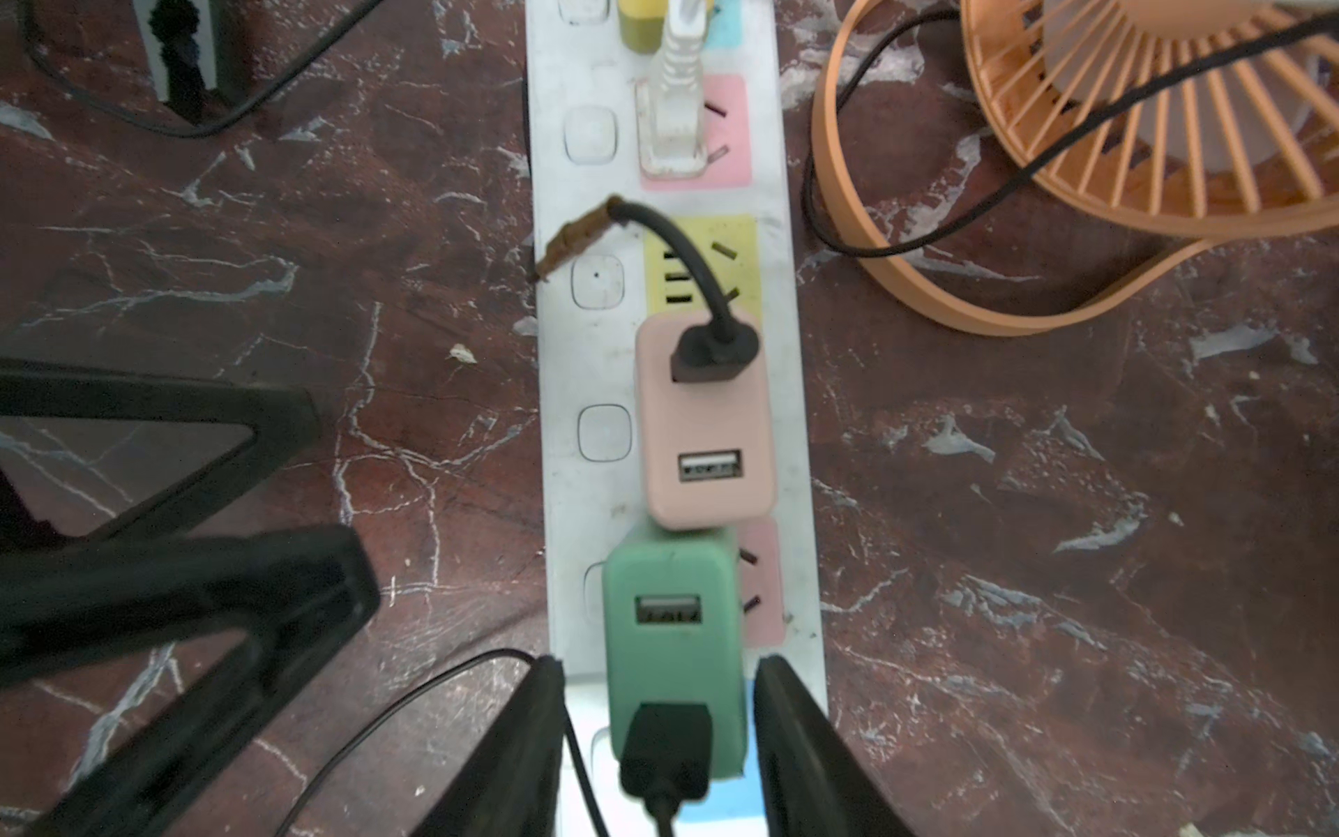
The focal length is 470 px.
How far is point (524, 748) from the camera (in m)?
0.070
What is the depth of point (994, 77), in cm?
15.7
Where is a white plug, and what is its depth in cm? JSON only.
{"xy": [671, 123], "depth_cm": 12.8}
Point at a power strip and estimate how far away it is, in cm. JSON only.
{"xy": [602, 291], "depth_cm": 14.0}
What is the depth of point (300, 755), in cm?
15.5
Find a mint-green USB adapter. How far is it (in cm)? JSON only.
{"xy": [671, 573], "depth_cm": 8.8}
